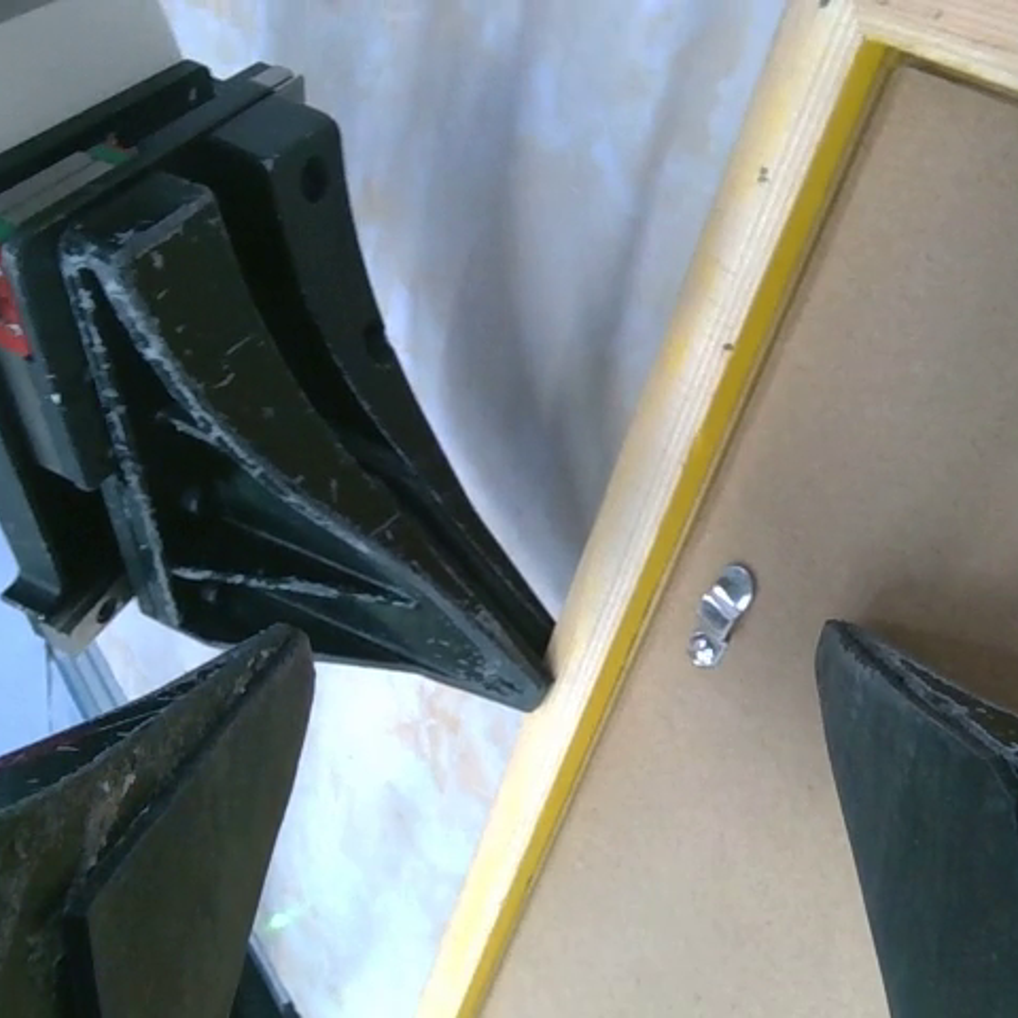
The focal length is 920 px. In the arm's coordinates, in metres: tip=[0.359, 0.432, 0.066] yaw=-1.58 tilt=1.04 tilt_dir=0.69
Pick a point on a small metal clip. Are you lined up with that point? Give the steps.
Small metal clip: at (728, 599)
Where the gripper would land, going straight down: (710, 605)
Gap right in the picture ≈ 0.004 m
Gap up in the picture ≈ 0.002 m
Picture right, in the arm's axes = (cos(yaw), sin(yaw)) = (cos(-1.58), sin(-1.58)) = (-0.009, -1.000)
Picture up, in the arm's axes = (-sin(yaw), cos(yaw)) = (1.000, -0.009)
Move = gap right · picture right + gap up · picture up = 0.004 · (-0.009, -1.000) + 0.002 · (1.000, -0.009) = (0.002, -0.004) m
Target = tip + move = (0.359, 0.432) + (0.002, -0.004) = (0.361, 0.428) m
Distance to move = √(0.002² + (-0.004)²) = 0.004 m
Lined up (within 0.02 m)? 0.004 < 0.02, so yes
